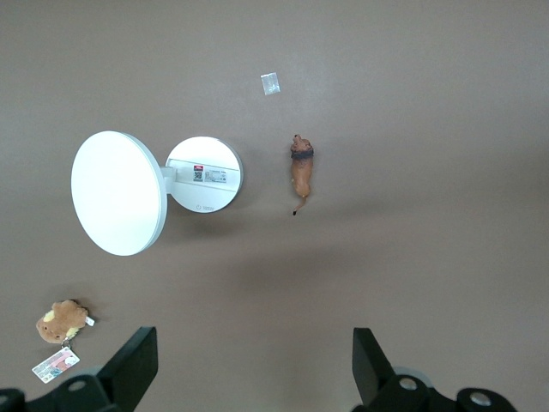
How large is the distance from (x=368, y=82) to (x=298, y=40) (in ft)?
0.408

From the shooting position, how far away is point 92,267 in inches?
22.76

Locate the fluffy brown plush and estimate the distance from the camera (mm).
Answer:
(63, 320), 567 mm

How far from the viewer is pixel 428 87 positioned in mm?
512

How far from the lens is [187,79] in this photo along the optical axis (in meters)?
0.516

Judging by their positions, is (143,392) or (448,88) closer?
(143,392)

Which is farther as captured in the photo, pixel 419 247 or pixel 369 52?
pixel 419 247

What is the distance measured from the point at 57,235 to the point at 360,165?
0.528m

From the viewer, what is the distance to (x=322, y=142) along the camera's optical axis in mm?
532

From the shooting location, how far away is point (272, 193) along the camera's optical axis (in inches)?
21.59

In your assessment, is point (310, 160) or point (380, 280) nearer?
point (310, 160)

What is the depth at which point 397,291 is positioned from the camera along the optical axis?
577 millimetres

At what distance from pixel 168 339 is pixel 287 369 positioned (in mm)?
225

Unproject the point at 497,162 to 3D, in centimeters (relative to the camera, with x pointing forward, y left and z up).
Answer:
(53.2, -35.7, 7.6)

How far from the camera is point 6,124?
1.751ft

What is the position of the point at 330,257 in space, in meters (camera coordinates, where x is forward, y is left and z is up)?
(0.567, -0.091, -0.081)

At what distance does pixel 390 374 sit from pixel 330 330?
508 millimetres

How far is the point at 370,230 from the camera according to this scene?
1.828ft
